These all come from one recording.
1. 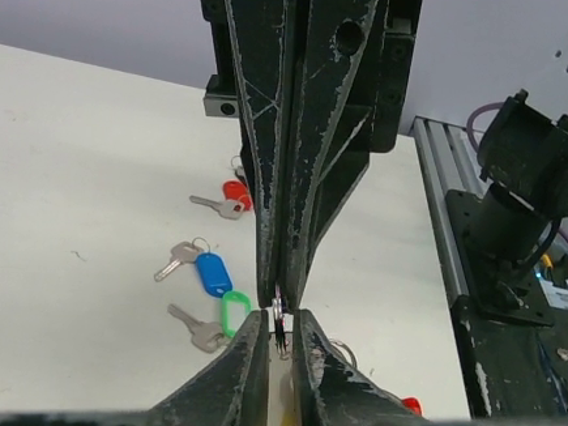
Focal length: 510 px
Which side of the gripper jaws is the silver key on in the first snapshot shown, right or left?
left
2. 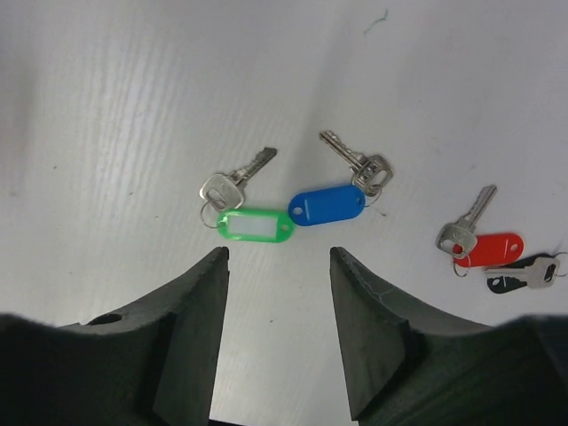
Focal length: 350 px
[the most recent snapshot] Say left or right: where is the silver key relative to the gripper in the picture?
right
